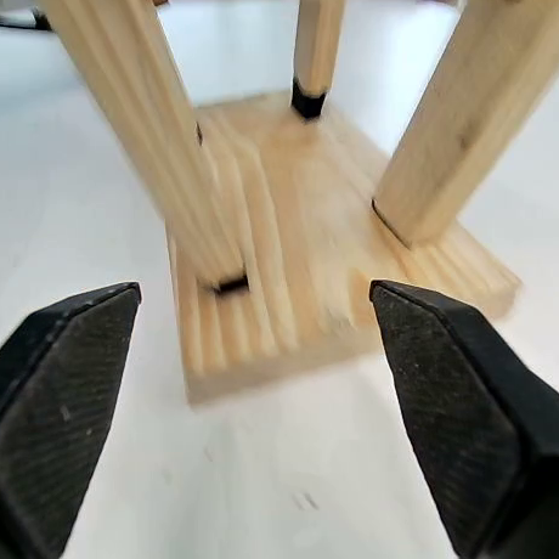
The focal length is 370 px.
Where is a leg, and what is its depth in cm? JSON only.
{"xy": [510, 43], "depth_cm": 11.1}
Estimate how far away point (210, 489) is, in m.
0.131
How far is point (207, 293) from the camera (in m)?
0.163
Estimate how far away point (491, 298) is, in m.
0.153
